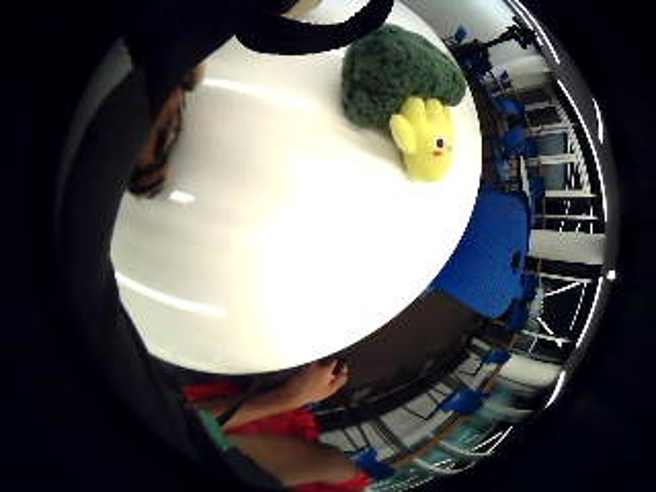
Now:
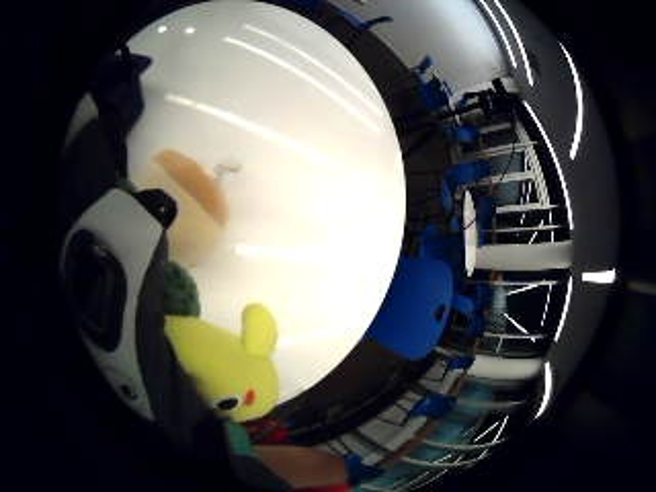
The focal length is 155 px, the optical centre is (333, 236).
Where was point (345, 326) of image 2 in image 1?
[449, 193]
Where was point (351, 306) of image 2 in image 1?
[452, 167]
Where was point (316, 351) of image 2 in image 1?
[419, 210]
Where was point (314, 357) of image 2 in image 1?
[416, 222]
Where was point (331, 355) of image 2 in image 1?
[434, 234]
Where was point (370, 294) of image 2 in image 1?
[466, 169]
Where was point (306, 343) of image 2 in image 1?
[408, 181]
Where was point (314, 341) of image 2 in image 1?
[418, 186]
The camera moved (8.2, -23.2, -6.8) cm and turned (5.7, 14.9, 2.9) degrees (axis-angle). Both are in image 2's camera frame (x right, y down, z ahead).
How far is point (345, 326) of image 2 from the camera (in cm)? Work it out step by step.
Same point in image 1: (449, 193)
Lens distortion: too large to triangulate
Depth ≈ 28.8 cm
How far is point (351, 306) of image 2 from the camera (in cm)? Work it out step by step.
Same point in image 1: (452, 167)
Lens distortion: too large to triangulate
Depth ≈ 29.6 cm
